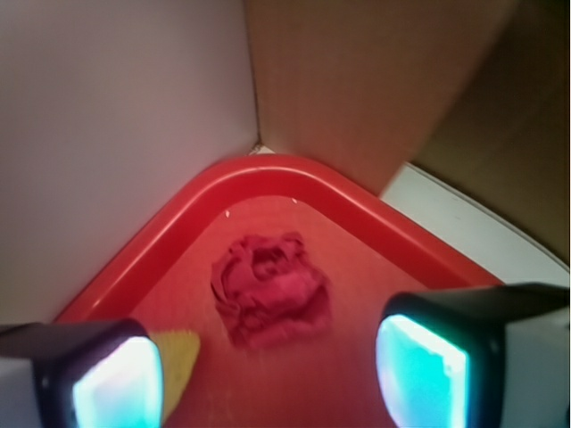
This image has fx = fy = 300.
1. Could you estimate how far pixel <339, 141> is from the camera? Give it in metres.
0.13m
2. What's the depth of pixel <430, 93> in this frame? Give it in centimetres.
9cm
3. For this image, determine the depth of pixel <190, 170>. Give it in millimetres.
156mm
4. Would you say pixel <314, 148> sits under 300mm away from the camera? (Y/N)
Y
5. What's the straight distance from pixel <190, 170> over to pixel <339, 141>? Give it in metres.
0.08m
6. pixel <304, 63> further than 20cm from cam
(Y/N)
N
